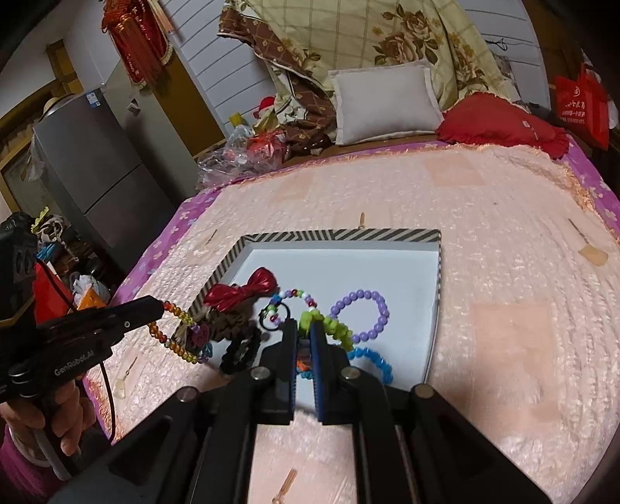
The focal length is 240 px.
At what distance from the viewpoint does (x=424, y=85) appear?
592mm

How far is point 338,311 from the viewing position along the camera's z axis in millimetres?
268

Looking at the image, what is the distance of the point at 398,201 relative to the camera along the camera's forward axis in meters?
0.372

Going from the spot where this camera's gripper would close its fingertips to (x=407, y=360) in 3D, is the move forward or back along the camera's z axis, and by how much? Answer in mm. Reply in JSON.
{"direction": "forward", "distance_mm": 66}

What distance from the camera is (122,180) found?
3.560 feet

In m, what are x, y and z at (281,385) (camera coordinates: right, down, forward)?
(-0.006, 0.041, 0.073)

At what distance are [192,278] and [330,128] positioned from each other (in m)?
0.726

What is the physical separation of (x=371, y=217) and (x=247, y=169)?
27.74 inches

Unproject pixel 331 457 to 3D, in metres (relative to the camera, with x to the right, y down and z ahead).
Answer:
(0.029, 0.171, 0.159)

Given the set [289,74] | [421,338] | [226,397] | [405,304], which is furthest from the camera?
[289,74]

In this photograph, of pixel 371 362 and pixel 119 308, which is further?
pixel 371 362

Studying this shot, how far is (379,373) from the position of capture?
0.650ft

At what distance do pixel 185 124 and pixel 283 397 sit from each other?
160.7 centimetres

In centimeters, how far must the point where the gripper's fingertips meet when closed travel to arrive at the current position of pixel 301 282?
19.8

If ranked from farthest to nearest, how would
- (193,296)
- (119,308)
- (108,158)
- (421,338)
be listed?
(108,158) → (193,296) → (421,338) → (119,308)

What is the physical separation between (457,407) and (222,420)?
0.647ft

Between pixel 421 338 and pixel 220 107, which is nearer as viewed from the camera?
pixel 421 338

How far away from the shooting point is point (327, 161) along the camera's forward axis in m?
0.602

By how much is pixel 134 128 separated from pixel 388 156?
1.871m

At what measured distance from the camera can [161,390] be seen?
28.7 cm

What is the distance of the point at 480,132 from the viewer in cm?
38.2

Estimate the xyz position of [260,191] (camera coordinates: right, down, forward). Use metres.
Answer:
(-0.112, -0.210, 0.651)

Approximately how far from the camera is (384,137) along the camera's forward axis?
2.275ft

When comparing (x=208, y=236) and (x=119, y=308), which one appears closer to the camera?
(x=119, y=308)

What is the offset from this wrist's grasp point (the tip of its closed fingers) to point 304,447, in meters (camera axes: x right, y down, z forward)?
(0.004, 0.135, 0.045)

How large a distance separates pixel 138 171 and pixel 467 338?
169.5cm

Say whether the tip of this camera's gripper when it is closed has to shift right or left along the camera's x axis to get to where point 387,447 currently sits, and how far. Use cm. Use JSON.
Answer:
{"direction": "right", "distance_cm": 2.1}
